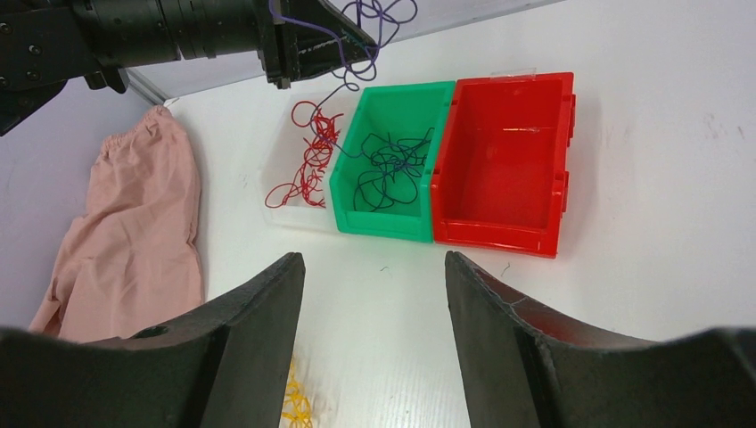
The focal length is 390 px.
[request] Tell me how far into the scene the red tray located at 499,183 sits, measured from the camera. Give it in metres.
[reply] 0.440 metres
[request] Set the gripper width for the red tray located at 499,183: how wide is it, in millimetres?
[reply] 118 millimetres
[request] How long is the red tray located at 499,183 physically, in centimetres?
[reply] 18.0 centimetres
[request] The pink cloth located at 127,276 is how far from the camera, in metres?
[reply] 0.611 metres
